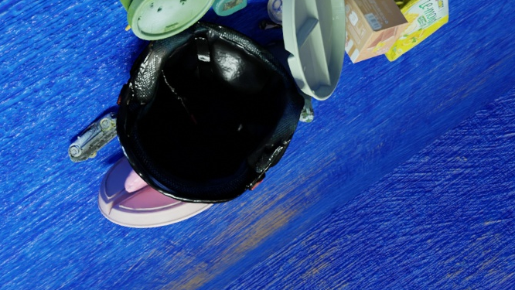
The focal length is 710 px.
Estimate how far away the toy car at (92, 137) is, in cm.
108.1
